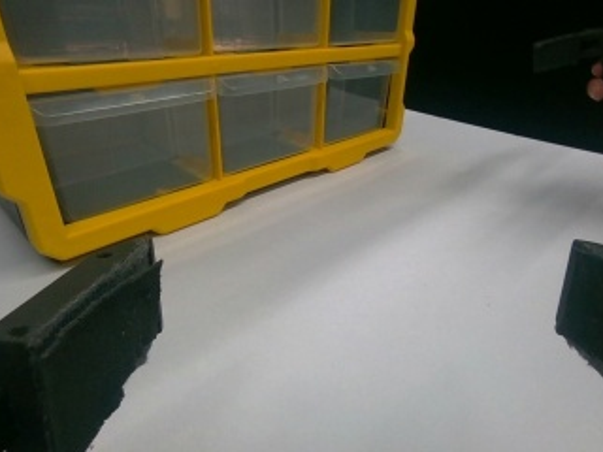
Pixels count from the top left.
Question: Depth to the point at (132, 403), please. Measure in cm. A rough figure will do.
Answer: 18cm.

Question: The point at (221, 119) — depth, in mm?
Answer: 320mm.

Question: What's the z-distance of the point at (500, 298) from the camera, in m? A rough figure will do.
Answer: 0.25m.

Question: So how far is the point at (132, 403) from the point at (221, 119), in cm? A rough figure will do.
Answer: 21cm.

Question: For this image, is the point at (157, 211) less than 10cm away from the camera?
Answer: No.

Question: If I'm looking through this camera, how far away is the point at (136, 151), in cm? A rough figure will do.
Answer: 28cm.

